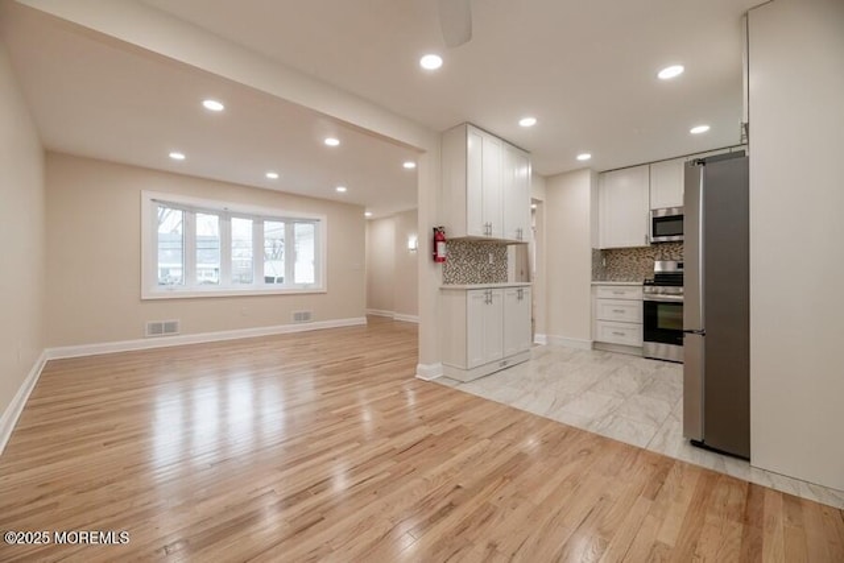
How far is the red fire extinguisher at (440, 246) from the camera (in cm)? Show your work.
Edge pixels: (439, 226), (439, 263)
True span ≈ 40.1 cm
Span in pixels = 263 - 226 = 37 px
Focal length ≈ 340 px
Distance from the camera = focal length × true span / span in pixels = 340 × 40.1 / 37 = 368.5 cm
